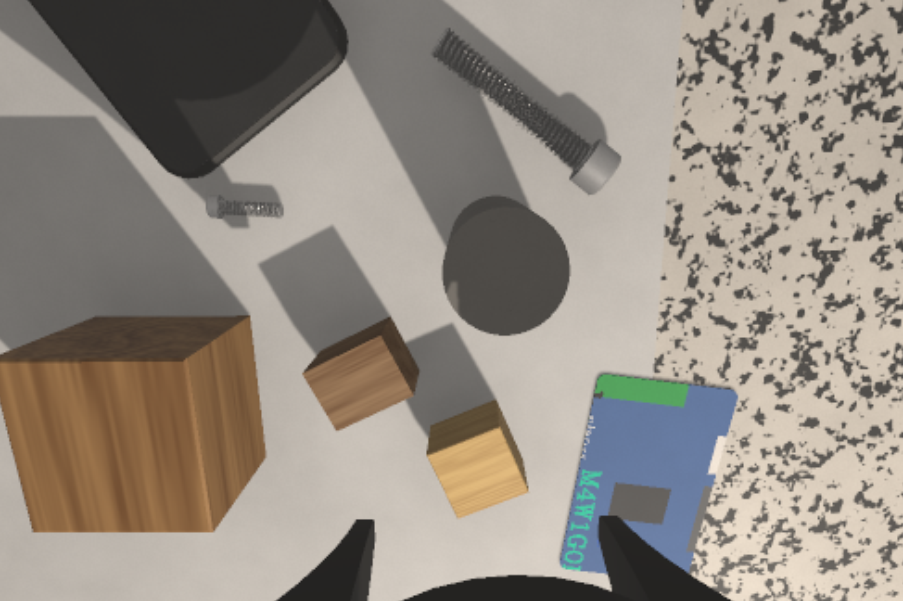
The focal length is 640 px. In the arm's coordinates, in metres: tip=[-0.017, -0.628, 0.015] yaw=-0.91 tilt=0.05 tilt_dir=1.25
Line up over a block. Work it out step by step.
Block: pixel (477, 459)
Where the gripper would land: (483, 463)
Gap right in the picture: about -0.002 m
Gap up in the picture: about 0.002 m
Picture right, in the arm's axes = (cos(yaw), sin(yaw)) = (cos(-0.91), sin(-0.91)) = (0.614, -0.790)
Picture up, in the arm's axes = (-sin(yaw), cos(yaw)) = (0.790, 0.614)
Move = gap right * picture right + gap up * picture up = -0.002 * (0.614, -0.790) + 0.002 * (0.790, 0.614) = (0.000, 0.003) m
Target = tip + move = (-0.017, -0.628) + (0.000, 0.003) = (-0.017, -0.625) m
Distance to move = sqrt(0.000^2 + 0.003^2) = 0.003 m
Lined up to begin with (within 0.02 m)? 0.003 < 0.02, so yes
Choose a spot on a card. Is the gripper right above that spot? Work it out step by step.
Card: pixel (648, 466)
Where the gripper would land: (483, 463)
Gap right in the picture: about 0.065 m
Gap up in the picture: about -0.014 m
Picture right, in the arm's axes = (cos(yaw), sin(yaw)) = (cos(-0.91), sin(-0.91)) = (0.614, -0.790)
Picture up, in the arm's axes = (-sin(yaw), cos(yaw)) = (0.790, 0.614)
Move = gap right * picture right + gap up * picture up = 0.065 * (0.614, -0.790) + (-0.014) * (0.790, 0.614) = (0.029, -0.060) m
Target = tip + move = (-0.017, -0.628) + (0.029, -0.060) = (0.012, -0.688) m
Distance to move = sqrt(0.029^2 + (-0.060)^2) = 0.067 m
Lined up (within 0.02 m)? 0.067 >= 0.02, so no
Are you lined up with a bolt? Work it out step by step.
Bolt: pixel (559, 138)
Where the gripper would land: (483, 463)
Gap right in the picture: about 0.024 m
Gap up in the picture: about 0.106 m
Picture right, in the arm's axes = (cos(yaw), sin(yaw)) = (cos(-0.91), sin(-0.91)) = (0.614, -0.790)
Picture up, in the arm's axes = (-sin(yaw), cos(yaw)) = (0.790, 0.614)
Move = gap right * picture right + gap up * picture up = 0.024 * (0.614, -0.790) + 0.106 * (0.790, 0.614) = (0.098, 0.046) m
Target = tip + move = (-0.017, -0.628) + (0.098, 0.046) = (0.081, -0.582) m
Distance to move = sqrt(0.098^2 + 0.046^2) = 0.108 m
Lined up (within 0.02 m)? 0.108 >= 0.02, so no
